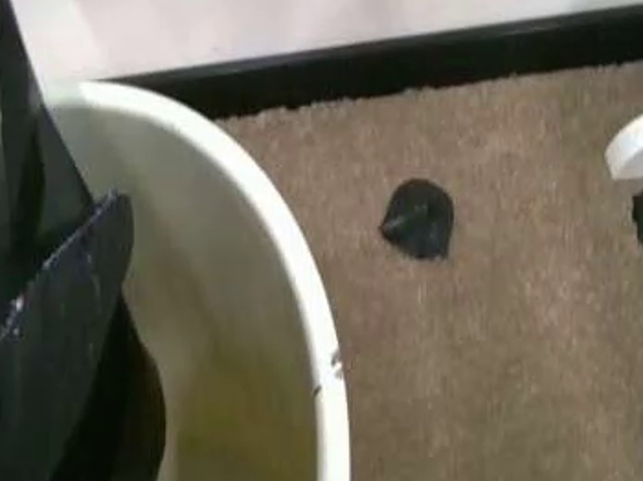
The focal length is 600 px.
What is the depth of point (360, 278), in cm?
52.5
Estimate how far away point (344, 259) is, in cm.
53.3
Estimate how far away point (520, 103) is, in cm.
58.5
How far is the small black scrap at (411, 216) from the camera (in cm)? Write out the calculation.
Physical size ~ 5.9 cm
Edges: (387, 212), (452, 225)
Size in pixels = sqrt((452 - 387)**2 + (225 - 212)**2) = 66 px
Distance = focal length * physical size / size in pixels = 600 * 5.9 / 66 = 53.6 cm
